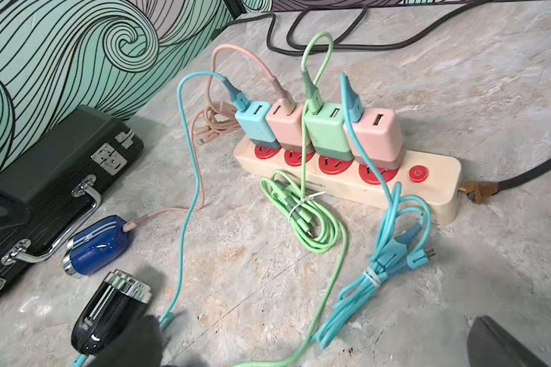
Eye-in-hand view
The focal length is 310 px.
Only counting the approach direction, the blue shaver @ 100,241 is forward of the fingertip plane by 0.219 metres.
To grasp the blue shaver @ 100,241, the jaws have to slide left.
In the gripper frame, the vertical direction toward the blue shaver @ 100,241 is down.
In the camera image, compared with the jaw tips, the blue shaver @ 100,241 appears higher.
